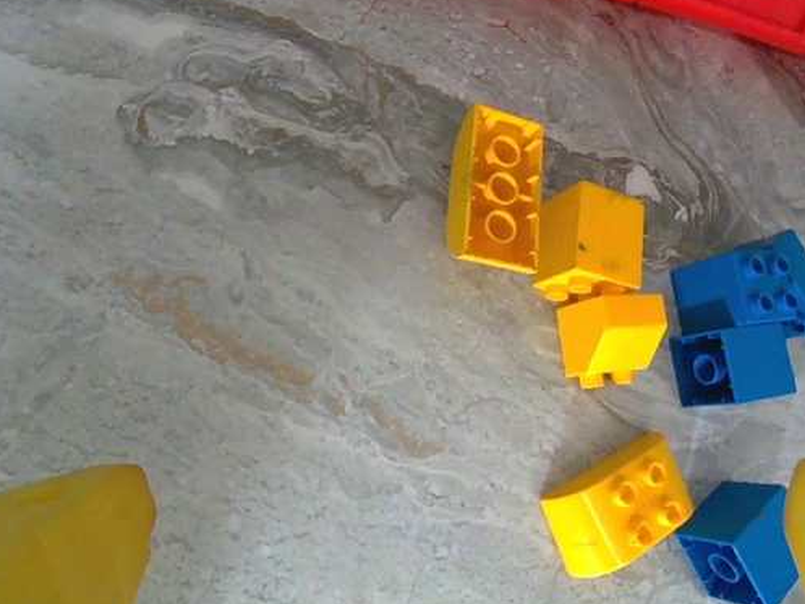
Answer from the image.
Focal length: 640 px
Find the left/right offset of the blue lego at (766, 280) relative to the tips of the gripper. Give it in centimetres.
13 to the right
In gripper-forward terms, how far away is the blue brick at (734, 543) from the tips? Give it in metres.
0.10
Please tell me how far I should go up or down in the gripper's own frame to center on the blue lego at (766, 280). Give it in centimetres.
6 down
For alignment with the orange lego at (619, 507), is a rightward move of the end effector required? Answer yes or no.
yes
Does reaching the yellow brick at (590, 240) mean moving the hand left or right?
right
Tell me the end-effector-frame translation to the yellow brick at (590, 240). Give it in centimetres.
5 to the right, 3 down and 16 forward
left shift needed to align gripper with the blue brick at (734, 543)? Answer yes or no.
no
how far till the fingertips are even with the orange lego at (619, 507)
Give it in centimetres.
11
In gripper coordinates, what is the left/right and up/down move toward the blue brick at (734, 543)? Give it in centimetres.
10 to the right and 13 down
